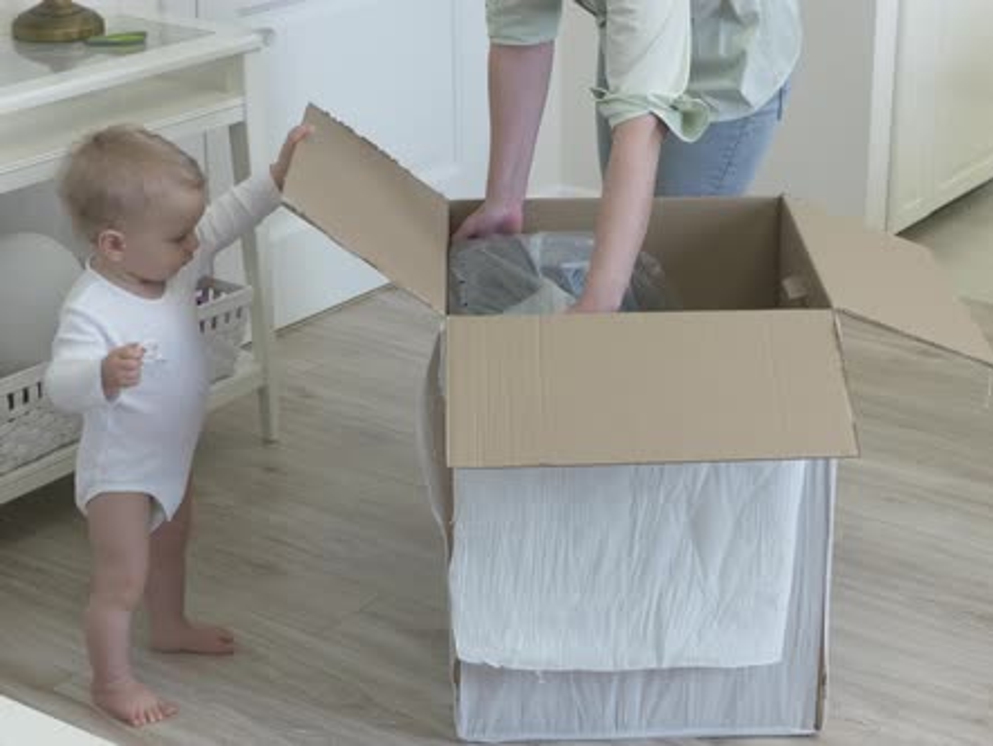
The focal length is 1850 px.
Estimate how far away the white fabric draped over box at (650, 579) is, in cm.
206.6
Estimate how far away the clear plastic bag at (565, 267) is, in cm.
227.5
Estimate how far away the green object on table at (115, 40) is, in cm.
265.8
